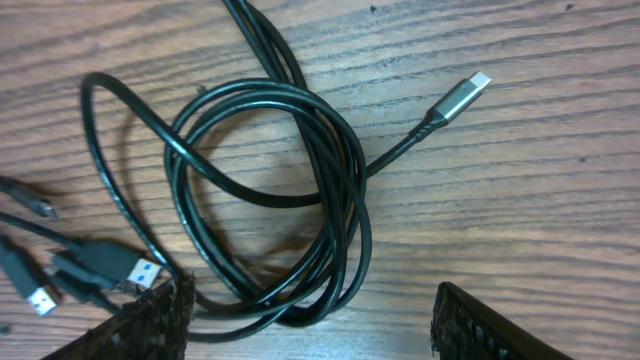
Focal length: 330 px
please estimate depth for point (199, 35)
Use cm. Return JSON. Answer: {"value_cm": 16.3}
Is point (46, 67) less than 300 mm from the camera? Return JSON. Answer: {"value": true}
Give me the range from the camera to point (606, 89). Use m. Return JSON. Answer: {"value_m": 0.154}
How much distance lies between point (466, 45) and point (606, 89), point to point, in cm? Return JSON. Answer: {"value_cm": 7.0}
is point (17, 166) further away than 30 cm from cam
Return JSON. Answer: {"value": false}
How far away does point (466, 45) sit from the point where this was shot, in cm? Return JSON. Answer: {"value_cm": 15.6}
